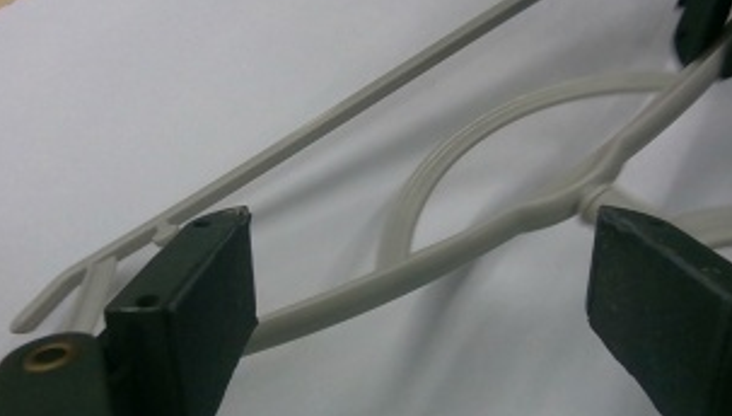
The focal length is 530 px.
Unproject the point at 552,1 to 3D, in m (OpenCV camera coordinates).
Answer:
(0.108, -0.120, 0.300)

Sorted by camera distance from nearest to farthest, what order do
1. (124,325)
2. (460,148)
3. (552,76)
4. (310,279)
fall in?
(124,325) < (310,279) < (460,148) < (552,76)

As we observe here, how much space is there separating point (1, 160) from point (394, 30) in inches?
8.48

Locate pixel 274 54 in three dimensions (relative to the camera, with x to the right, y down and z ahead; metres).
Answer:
(-0.051, -0.086, 0.296)

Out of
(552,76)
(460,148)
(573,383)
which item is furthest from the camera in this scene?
(552,76)

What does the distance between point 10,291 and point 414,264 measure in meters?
0.162

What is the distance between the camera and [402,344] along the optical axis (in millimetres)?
181

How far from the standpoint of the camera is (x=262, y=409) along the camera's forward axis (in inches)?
6.79

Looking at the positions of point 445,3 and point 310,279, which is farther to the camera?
point 445,3

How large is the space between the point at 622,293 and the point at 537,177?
13.7 centimetres

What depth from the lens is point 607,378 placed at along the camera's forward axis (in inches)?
6.56

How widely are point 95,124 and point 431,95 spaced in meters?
0.173

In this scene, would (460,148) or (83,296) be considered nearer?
(83,296)

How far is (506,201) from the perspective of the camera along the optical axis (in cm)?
21.5

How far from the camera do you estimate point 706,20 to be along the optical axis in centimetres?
16.6

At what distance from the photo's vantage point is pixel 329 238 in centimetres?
21.3

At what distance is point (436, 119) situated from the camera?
25.0 cm

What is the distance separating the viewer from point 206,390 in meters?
0.078

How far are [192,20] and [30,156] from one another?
0.411 feet

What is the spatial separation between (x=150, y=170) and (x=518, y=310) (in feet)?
0.576

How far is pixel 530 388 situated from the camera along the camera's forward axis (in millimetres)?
167

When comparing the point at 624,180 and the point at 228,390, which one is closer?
the point at 228,390

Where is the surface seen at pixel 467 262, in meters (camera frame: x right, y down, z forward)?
(0.038, 0.020, 0.194)
